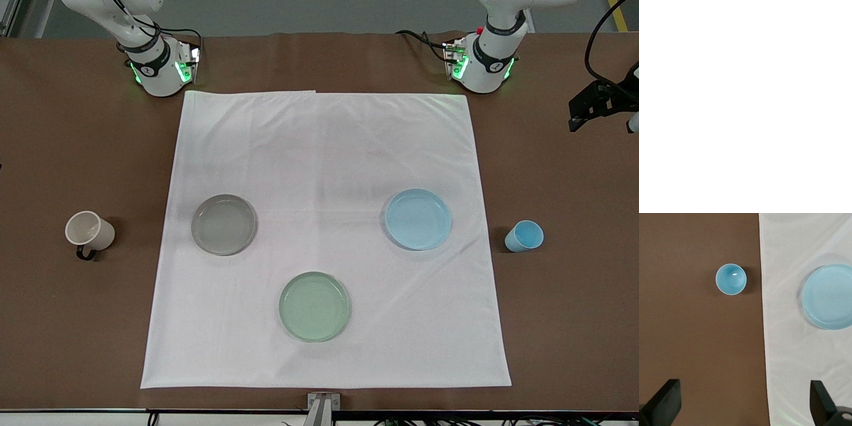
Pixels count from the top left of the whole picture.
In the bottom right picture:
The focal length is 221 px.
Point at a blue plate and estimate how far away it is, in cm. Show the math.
Location: (835, 296)
Opposite edges: (835, 264), (835, 329)
Span in the image = 329 − 264 = 65 px
Actual span ≈ 18.6 cm
Distance = focal length × actual span / span in the image = 221 × 18.6 / 65 = 63.2 cm
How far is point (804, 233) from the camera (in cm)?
59.7
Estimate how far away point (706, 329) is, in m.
0.657
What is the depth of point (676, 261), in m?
0.624
